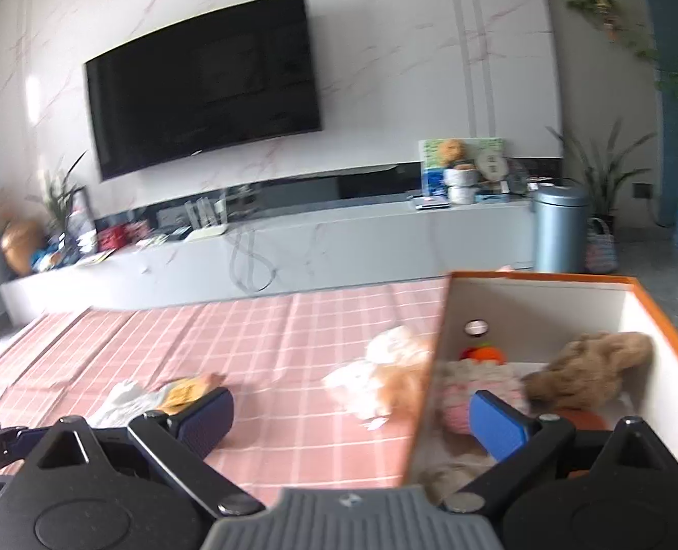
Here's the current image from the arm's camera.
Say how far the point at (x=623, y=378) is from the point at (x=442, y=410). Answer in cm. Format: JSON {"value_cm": 22.1}
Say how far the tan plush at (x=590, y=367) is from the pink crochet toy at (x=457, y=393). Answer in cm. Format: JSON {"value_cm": 12.1}
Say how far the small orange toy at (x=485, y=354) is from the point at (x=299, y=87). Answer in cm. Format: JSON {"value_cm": 153.5}
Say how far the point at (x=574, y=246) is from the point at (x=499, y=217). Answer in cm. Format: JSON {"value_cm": 35.5}
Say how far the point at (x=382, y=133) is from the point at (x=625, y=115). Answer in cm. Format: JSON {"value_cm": 139.6}
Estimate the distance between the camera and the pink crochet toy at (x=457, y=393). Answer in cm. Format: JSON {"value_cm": 31.5}
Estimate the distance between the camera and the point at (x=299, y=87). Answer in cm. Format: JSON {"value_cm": 156.0}
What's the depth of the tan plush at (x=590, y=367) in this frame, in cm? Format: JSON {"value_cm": 26.3}
